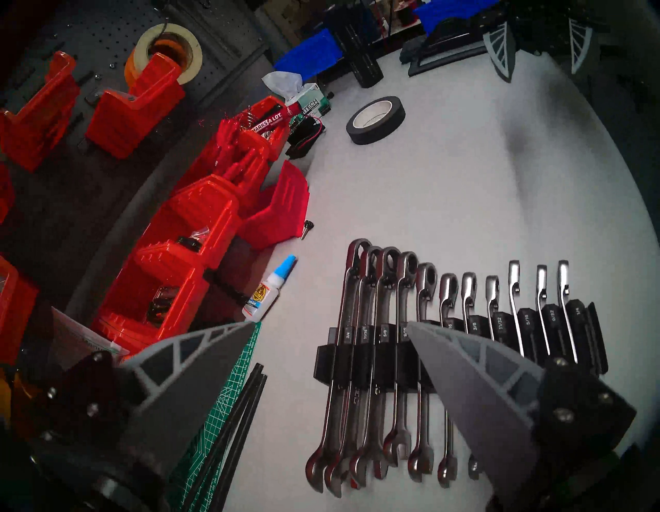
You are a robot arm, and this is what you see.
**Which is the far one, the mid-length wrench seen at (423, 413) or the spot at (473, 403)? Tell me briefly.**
It's the mid-length wrench seen at (423, 413).

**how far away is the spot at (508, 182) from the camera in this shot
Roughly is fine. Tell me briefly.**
Somewhere near 251 mm.

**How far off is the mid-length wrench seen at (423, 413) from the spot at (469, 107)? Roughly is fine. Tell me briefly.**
Looks like 415 mm.

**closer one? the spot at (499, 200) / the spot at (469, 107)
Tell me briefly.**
The nearer one is the spot at (499, 200).

